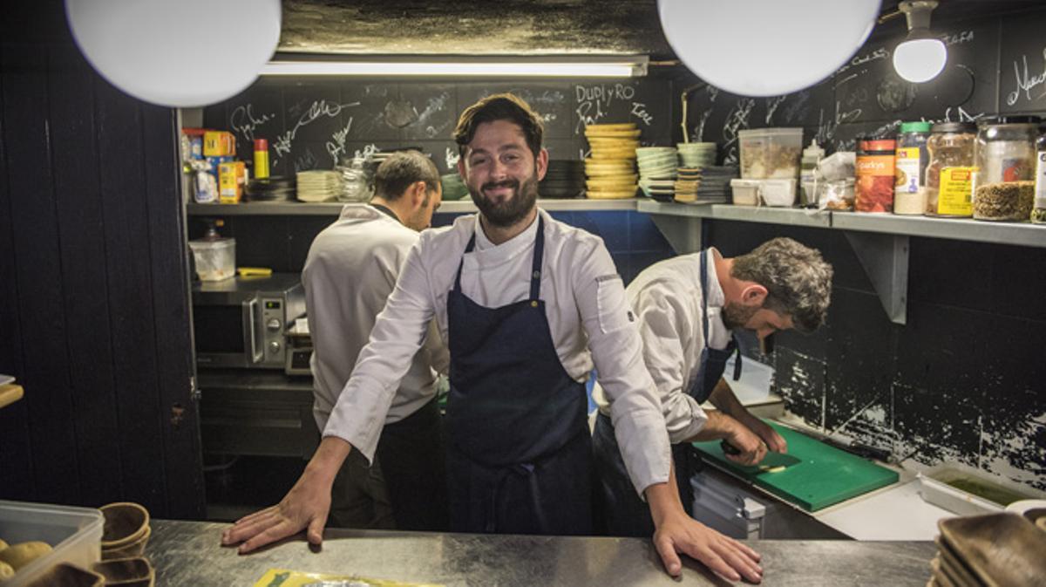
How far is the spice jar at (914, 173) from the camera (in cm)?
213.1
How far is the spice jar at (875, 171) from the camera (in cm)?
224.6
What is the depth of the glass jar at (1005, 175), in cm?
186.2
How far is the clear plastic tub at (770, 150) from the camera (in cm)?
283.2
